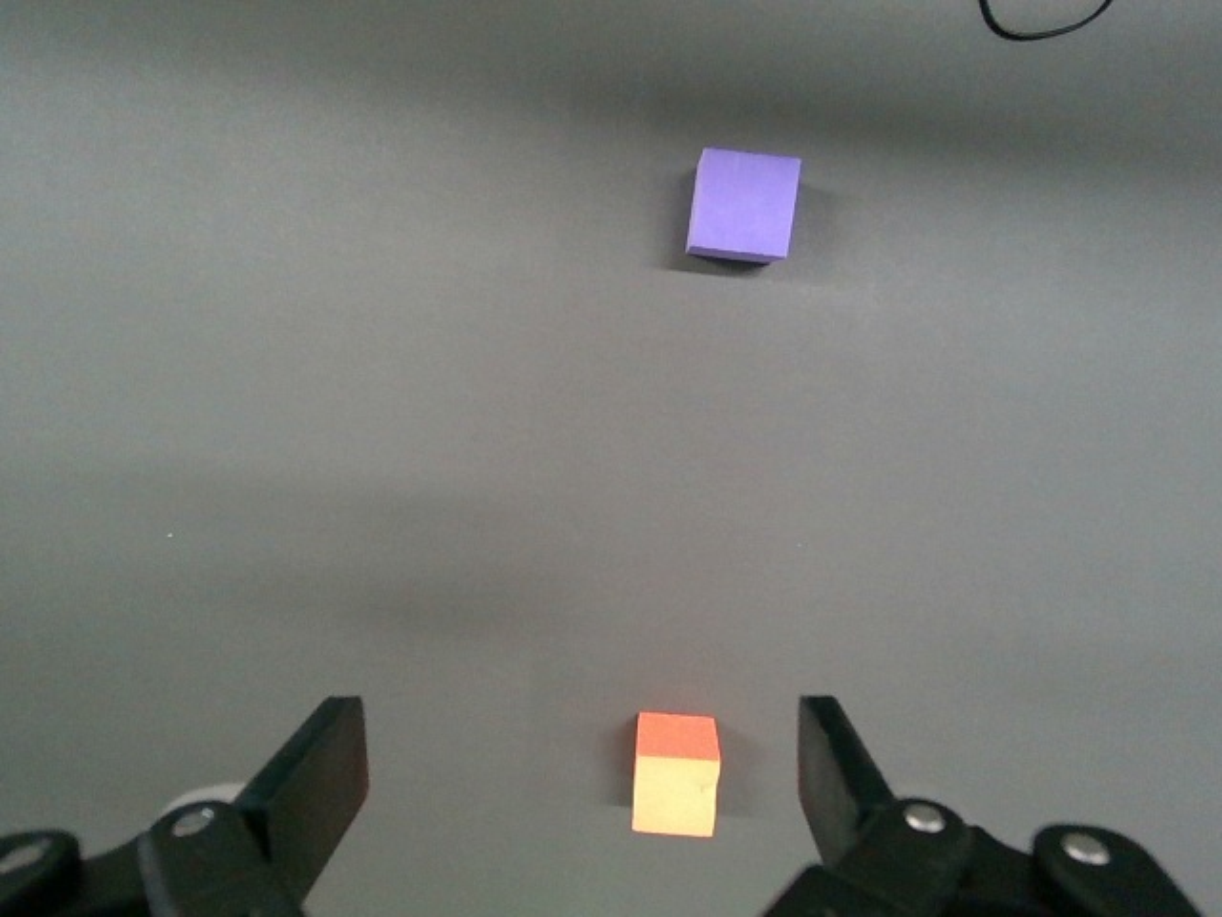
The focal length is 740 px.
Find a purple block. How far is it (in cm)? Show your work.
Location: (743, 203)
Opposite edges: (735, 260), (750, 154)
Span in the image = sqrt((750 - 735)^2 + (260 - 154)^2) = 107 px
True span ≈ 6.5 cm
Distance from the camera = focal length * true span / span in the image = 740 * 6.5 / 107 = 45.0 cm
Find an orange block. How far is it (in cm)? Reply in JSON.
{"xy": [676, 776], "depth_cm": 53.5}
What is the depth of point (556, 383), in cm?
54.6
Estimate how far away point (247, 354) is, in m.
0.550
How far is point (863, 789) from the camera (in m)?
0.114
